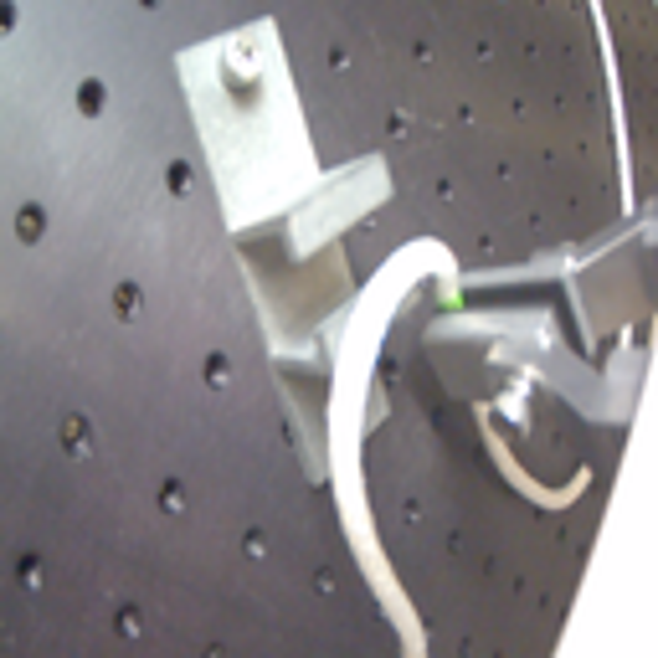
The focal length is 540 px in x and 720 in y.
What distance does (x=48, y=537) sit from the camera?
3.81 inches

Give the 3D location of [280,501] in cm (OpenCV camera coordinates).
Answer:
(-1.3, 3.1, 13.0)

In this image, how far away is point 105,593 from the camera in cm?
10.4

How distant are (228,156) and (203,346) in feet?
0.11

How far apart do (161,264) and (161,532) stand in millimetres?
44

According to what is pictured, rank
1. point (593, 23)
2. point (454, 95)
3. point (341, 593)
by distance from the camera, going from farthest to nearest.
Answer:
point (593, 23), point (454, 95), point (341, 593)

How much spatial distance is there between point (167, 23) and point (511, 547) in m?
0.17

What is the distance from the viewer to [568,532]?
21.9 centimetres

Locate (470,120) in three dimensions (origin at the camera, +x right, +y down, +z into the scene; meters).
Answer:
(0.046, -0.054, 0.174)

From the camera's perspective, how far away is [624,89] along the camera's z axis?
0.26 metres

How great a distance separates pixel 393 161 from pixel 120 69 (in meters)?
0.08

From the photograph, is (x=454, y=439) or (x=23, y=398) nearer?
(x=23, y=398)

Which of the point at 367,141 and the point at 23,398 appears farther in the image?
the point at 367,141

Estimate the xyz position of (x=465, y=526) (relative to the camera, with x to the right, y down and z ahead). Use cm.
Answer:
(4.4, 4.9, 17.4)

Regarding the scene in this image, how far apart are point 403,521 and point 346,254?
0.06m

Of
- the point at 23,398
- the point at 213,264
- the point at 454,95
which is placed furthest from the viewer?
the point at 454,95

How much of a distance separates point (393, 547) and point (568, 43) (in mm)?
185

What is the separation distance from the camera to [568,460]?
0.704 feet

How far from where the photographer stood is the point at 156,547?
111 millimetres

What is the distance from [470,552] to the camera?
6.94 inches

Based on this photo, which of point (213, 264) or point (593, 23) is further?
point (593, 23)

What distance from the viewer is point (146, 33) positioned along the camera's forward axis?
0.11m

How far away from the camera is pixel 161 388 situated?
112mm
